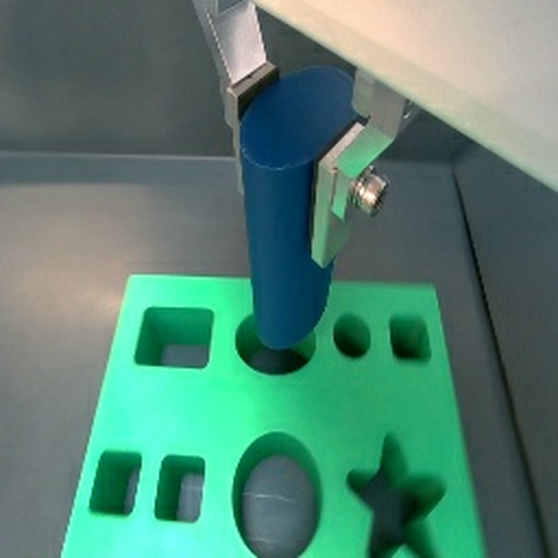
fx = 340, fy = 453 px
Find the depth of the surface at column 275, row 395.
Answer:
9 inches.
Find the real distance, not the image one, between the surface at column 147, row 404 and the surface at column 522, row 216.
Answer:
12 inches.
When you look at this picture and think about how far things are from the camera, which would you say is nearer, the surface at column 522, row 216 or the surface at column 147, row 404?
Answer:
The surface at column 147, row 404.
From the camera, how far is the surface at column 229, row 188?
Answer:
14 inches.
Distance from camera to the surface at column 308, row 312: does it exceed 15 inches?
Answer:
No.
